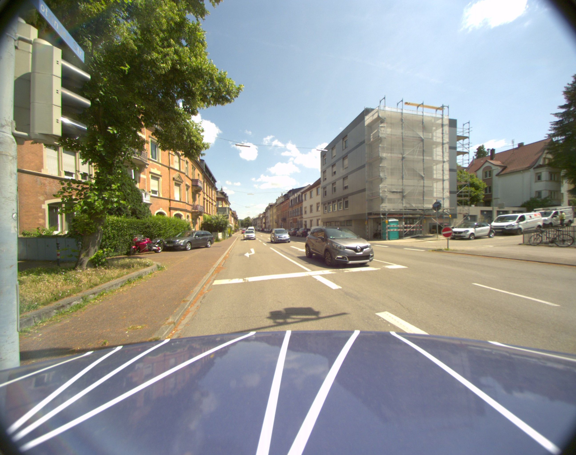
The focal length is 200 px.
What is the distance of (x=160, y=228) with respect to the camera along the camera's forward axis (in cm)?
1413

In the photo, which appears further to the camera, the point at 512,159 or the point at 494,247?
the point at 512,159

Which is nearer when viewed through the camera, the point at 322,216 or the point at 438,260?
the point at 438,260

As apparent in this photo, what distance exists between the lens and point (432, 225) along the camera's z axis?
2417 cm

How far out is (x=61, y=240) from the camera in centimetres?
958

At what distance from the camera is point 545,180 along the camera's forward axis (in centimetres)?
3274

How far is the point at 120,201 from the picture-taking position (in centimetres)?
689

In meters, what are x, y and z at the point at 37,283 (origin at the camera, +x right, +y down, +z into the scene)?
(-6.21, 1.32, 5.00)

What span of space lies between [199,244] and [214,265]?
7363 millimetres

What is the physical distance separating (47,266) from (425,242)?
25.5 meters

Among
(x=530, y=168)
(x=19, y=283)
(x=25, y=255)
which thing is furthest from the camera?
(x=530, y=168)

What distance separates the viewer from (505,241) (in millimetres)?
16495

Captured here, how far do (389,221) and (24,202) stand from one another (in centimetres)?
2610

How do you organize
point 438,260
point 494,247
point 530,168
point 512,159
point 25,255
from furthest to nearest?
point 512,159, point 530,168, point 494,247, point 25,255, point 438,260

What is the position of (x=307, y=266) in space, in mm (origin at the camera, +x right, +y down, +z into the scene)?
(779, 1570, 8698)

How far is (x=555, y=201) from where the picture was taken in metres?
33.5

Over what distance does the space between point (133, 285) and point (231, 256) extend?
726 cm

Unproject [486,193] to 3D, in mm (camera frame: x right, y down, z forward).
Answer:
(38231, -7031, 39113)

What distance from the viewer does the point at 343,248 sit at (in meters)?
7.92

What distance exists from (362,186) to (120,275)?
22.7m

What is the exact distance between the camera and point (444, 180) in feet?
72.1

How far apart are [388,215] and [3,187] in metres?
28.9

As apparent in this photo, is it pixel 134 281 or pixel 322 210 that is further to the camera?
pixel 322 210
